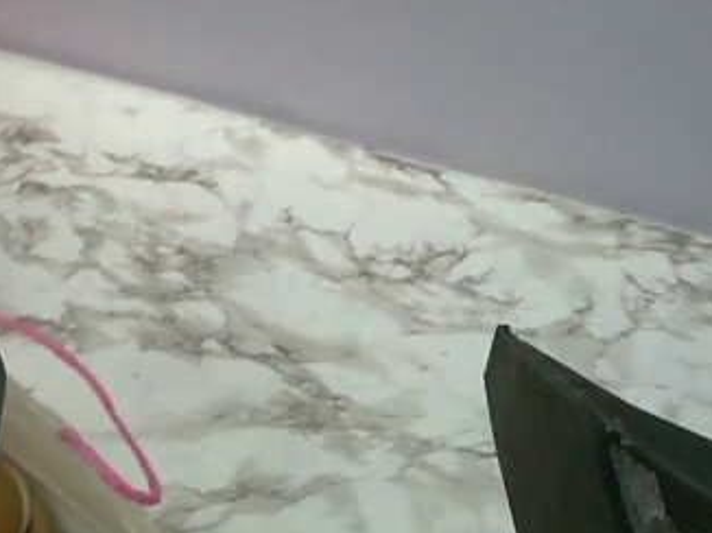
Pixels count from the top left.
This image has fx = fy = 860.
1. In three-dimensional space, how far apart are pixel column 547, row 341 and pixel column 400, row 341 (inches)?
I'd say 4.4in.
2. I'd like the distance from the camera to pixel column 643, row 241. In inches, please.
I'd say 28.4in.
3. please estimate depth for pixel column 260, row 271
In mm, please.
I'd say 671mm.
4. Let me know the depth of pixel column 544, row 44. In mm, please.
Maybe 606mm.
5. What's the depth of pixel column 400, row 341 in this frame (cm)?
It's about 65.4cm away.
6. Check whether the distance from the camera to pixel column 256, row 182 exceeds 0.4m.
Yes
